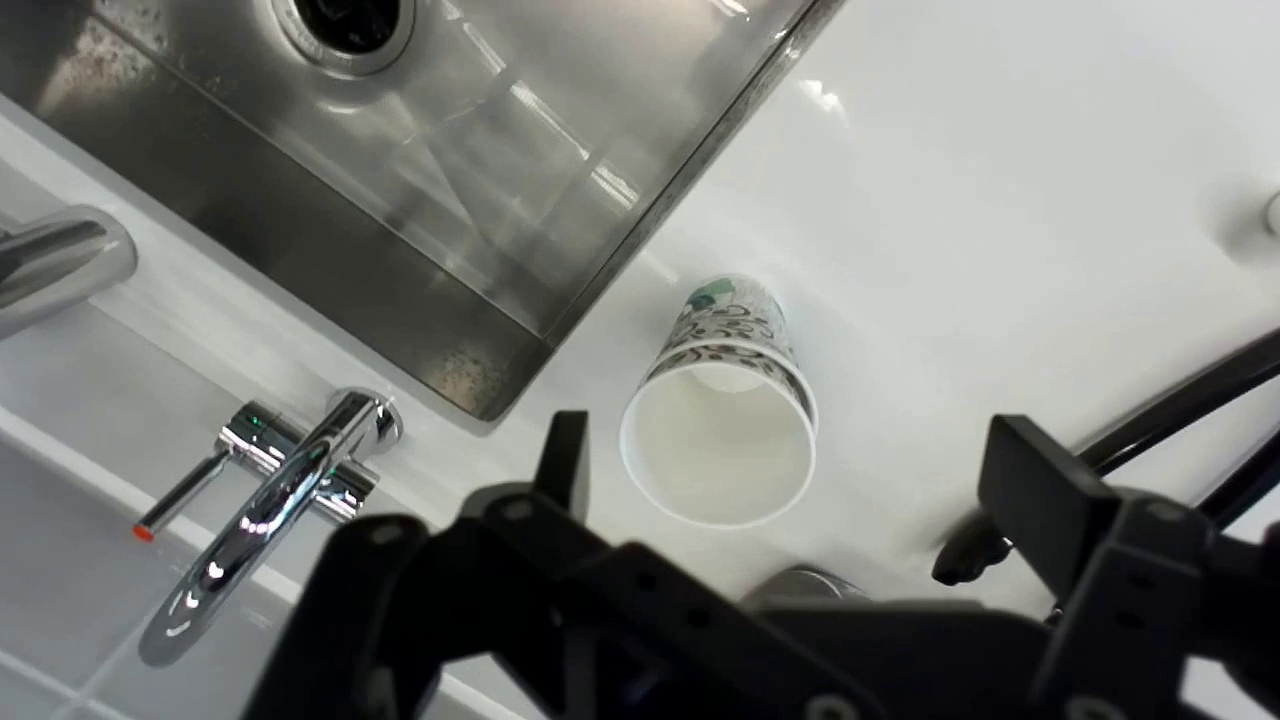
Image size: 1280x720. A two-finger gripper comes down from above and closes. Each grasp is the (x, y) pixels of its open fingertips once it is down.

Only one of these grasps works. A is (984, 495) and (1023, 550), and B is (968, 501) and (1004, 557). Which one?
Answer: B

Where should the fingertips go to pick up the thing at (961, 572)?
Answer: [[918, 566], [1001, 523]]

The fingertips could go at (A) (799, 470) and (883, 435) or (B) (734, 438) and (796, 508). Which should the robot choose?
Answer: B

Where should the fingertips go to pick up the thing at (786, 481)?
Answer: [[725, 383], [811, 332]]

